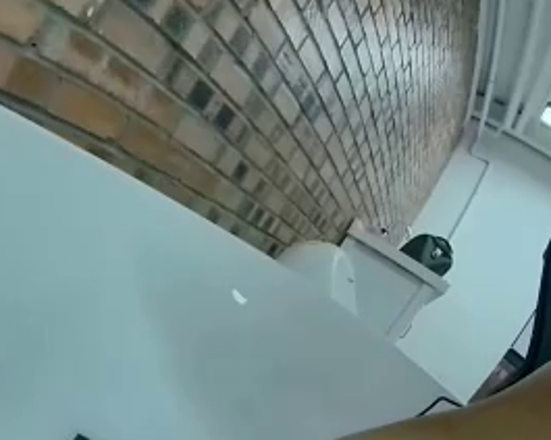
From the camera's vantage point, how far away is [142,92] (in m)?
0.426

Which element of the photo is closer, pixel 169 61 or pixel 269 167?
pixel 169 61

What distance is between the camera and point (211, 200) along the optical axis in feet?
2.167

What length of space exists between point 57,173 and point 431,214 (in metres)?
3.434

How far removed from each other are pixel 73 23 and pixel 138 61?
0.103 m

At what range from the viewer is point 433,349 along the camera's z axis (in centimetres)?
291.9

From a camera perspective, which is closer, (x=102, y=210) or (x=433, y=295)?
(x=102, y=210)

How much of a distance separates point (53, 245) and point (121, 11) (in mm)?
316

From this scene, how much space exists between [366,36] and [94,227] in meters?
0.854

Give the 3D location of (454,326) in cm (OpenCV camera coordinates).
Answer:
(178.1, 94.0, 292.9)

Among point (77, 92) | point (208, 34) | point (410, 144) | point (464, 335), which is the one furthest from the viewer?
point (464, 335)

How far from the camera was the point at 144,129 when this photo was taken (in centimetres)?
45.7

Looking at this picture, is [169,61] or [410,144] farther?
[410,144]

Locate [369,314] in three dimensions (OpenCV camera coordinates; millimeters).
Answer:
(423, 398, 1376)

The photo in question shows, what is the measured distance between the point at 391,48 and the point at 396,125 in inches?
15.69

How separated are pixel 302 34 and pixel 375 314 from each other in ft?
3.678

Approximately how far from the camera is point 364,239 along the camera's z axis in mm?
1457

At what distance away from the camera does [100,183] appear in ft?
1.222

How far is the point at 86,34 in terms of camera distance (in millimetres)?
326

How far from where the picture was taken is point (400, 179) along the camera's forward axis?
1.844 meters

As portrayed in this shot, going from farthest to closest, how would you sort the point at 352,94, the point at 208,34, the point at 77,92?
1. the point at 352,94
2. the point at 208,34
3. the point at 77,92

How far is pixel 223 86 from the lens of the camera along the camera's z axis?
547 millimetres

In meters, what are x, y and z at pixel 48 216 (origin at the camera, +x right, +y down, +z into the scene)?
(-0.266, -0.016, 0.315)
